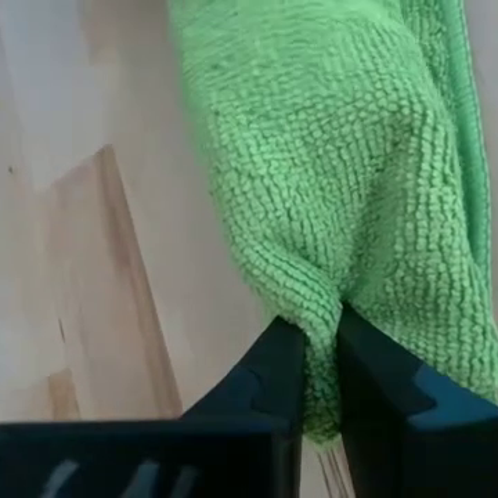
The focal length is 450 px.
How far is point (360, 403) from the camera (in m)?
0.079
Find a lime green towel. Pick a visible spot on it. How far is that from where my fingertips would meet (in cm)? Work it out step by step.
Where the fingertips would meet: pixel (318, 327), depth ≈ 10.9 cm
Lime green towel: pixel (331, 96), depth ≈ 9.8 cm
Ahead = object depth − fingertip depth = 9.8 − 10.9 = -1.1 cm
Right of the fingertips ≈ 0.2 cm
Down from the fingertips ≈ -5.2 cm
Total distance = √(ahead² + right² + down²) = √((-1.1)² + 0.2² + (-5.2)²) = 5.3 cm
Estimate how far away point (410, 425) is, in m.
0.058
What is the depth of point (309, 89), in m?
0.101
